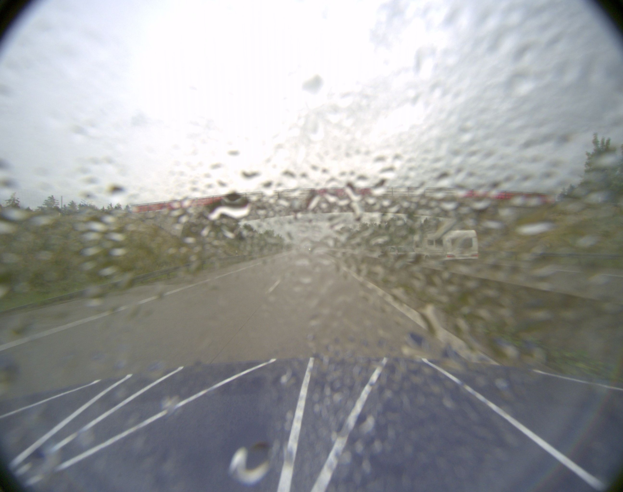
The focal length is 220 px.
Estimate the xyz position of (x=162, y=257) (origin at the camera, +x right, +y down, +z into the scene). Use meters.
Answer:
(-11.84, 0.69, 17.22)

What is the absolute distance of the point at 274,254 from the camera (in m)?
45.3

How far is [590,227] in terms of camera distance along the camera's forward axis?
18.0m

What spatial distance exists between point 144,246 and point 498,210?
38073 mm

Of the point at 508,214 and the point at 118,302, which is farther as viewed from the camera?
the point at 508,214

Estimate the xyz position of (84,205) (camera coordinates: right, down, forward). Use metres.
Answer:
(-82.64, -15.53, 79.16)

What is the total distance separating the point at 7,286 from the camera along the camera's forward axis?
8681 mm

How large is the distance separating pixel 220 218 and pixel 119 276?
18.4 m

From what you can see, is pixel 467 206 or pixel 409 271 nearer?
pixel 409 271

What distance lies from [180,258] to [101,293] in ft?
38.1

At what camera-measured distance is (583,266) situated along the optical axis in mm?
12870

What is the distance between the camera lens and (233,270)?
16161mm

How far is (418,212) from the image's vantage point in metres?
28.7

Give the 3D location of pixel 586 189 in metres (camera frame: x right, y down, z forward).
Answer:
(28.65, -6.13, 22.88)

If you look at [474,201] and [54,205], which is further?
[54,205]

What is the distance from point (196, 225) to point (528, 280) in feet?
103

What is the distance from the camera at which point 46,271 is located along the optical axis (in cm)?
1041

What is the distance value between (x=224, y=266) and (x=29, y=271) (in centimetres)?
1111

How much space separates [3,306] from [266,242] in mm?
50283

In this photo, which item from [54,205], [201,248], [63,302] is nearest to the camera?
[63,302]

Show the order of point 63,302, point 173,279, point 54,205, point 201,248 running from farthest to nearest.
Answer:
point 54,205, point 201,248, point 173,279, point 63,302

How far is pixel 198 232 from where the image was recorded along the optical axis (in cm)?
3025

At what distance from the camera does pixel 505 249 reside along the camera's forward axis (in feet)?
42.3
